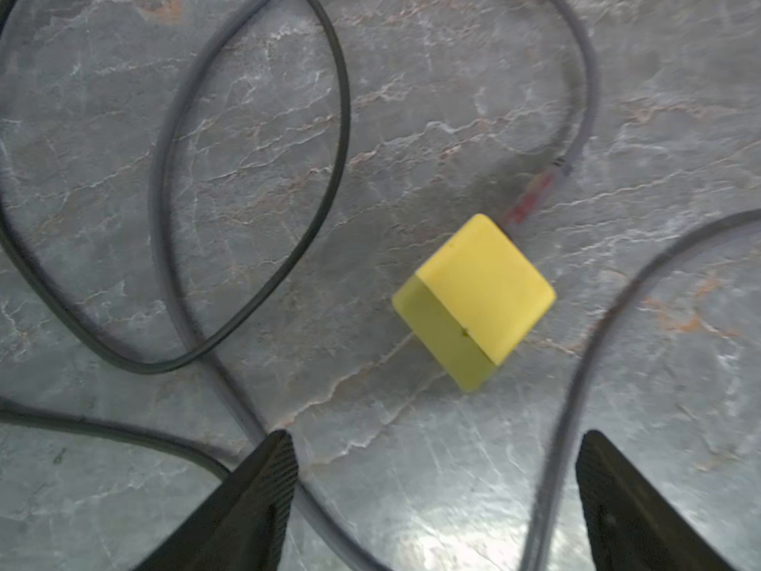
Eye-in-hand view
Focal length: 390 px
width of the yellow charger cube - 4 centimeters
